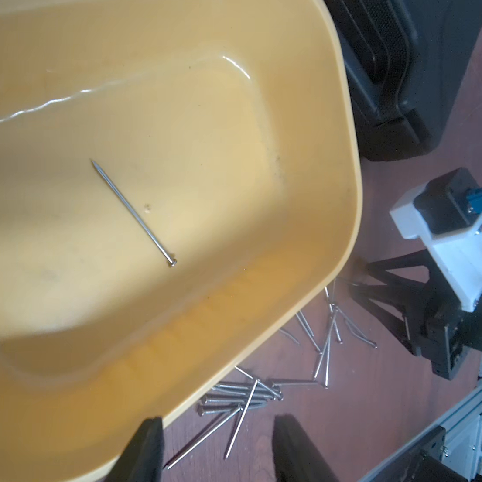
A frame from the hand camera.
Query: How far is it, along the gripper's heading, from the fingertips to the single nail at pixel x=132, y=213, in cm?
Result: 11.1 centimetres
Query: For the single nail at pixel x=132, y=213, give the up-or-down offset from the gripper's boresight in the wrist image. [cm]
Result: 3.1 centimetres up
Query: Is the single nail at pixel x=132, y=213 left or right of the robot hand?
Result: left
